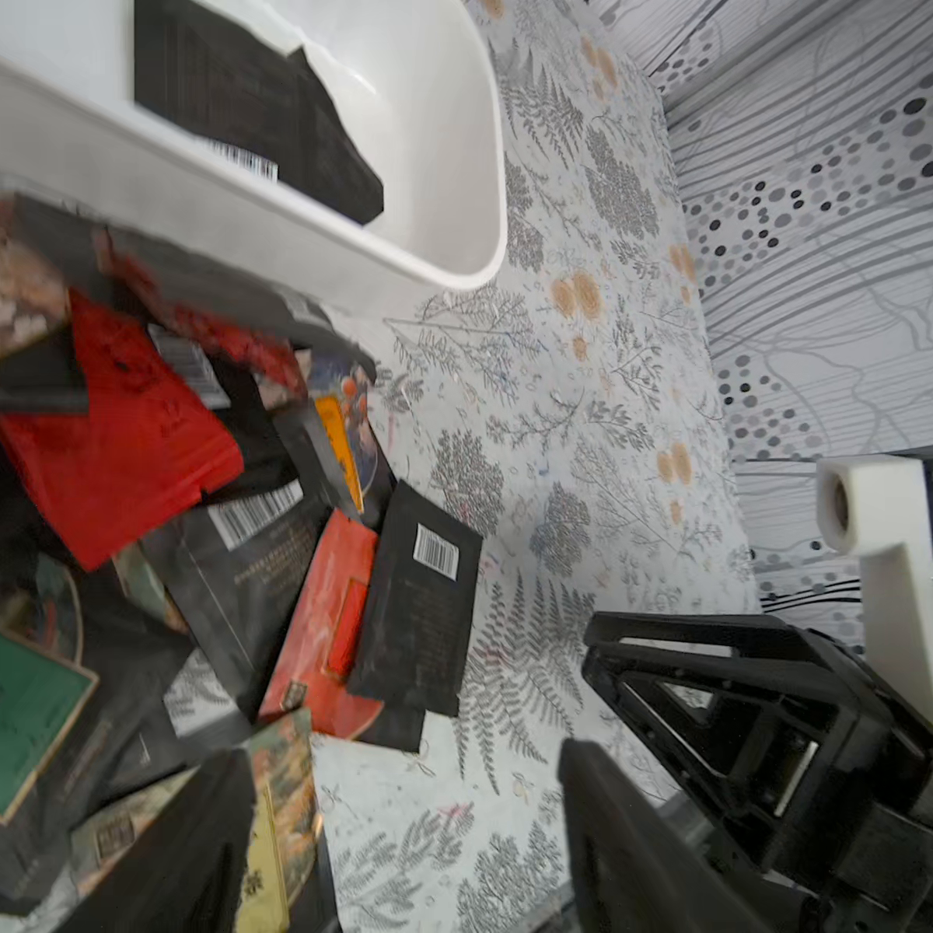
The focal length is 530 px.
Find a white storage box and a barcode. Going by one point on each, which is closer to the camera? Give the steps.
White storage box: pixel (6, 75), depth: about 13.0 cm
Barcode: pixel (244, 516), depth: about 19.0 cm
Compare the depths: 13.0 < 19.0
Closer to the camera: white storage box
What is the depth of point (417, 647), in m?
0.24
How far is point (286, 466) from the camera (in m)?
0.19
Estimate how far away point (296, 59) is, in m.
0.25
